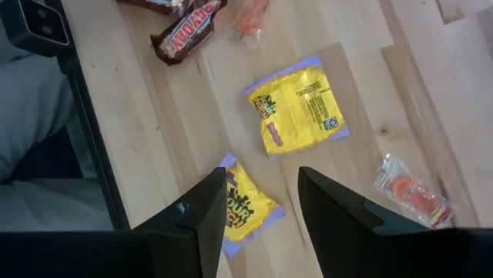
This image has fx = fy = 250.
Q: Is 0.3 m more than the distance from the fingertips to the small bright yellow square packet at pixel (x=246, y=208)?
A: yes
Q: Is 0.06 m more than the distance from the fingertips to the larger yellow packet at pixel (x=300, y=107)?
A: no
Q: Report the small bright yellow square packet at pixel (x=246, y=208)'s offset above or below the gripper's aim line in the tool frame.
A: down 0.088 m
